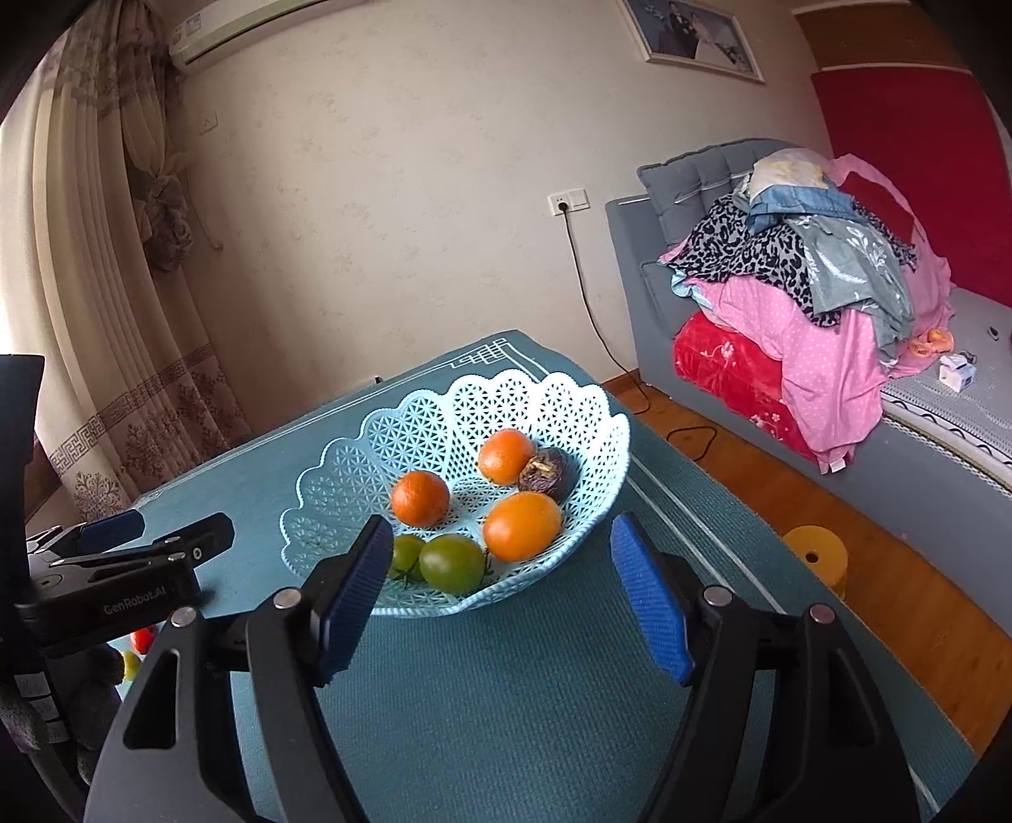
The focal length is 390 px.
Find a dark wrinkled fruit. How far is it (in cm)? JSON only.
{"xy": [546, 472], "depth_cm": 23.1}
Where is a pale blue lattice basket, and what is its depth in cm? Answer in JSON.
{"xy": [329, 468], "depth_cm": 26.7}
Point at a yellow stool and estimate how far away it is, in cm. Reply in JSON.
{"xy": [816, 558], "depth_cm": 63.9}
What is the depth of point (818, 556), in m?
0.636
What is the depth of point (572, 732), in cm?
12.2
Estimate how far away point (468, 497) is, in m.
0.272
